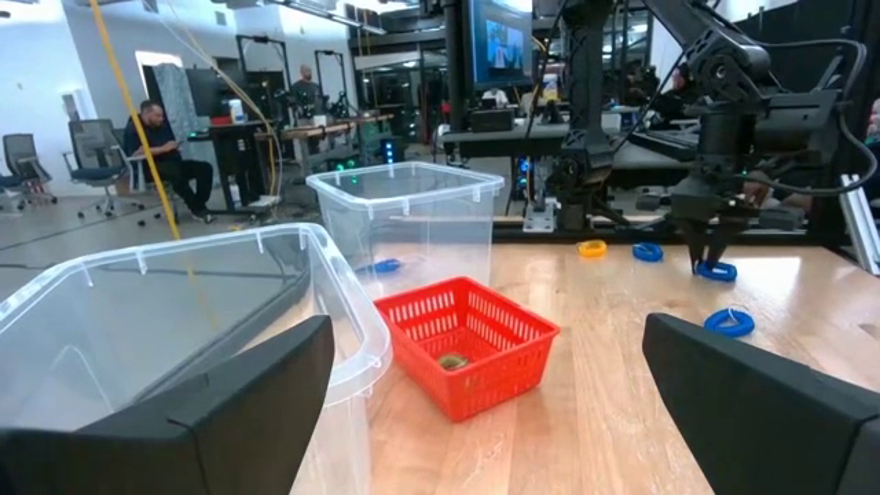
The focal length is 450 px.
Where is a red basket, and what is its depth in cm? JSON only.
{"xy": [450, 316], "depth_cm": 46.1}
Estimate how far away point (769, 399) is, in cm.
7.0
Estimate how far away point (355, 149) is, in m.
4.092
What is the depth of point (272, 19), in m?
4.305
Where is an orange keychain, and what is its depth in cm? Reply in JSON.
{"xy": [594, 248], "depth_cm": 66.8}
